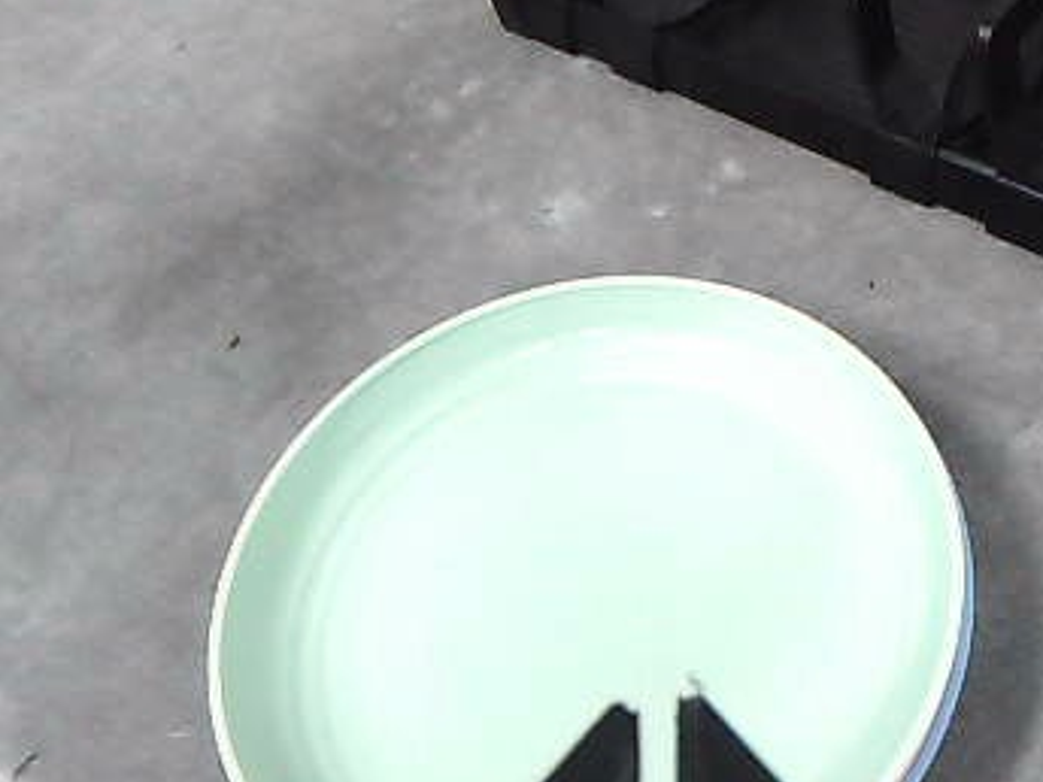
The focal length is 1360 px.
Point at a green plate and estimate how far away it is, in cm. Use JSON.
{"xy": [638, 492], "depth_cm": 40.9}
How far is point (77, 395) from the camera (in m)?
0.50
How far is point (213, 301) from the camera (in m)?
0.51
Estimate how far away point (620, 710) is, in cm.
12.3
